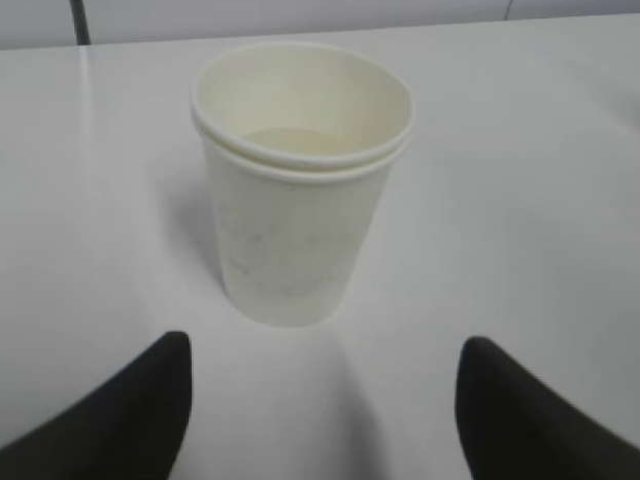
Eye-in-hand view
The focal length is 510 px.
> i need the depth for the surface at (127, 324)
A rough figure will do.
about 0.19 m
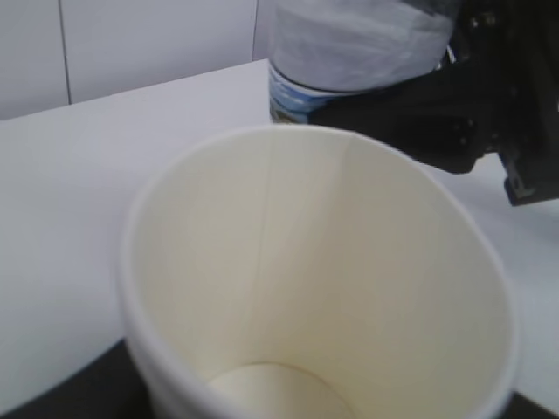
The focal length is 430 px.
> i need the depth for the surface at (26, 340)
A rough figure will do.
about 0.18 m
